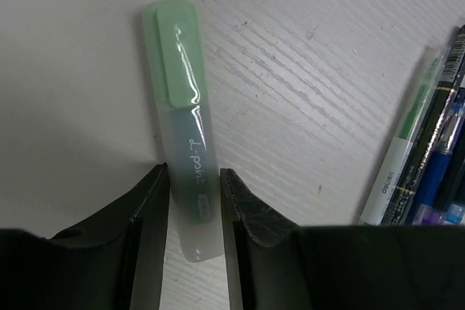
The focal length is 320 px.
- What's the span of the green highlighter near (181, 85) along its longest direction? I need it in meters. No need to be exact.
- Maybe 0.12 m.
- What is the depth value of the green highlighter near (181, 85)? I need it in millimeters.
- It's 135 mm away.
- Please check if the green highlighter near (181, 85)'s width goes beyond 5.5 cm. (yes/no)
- No.
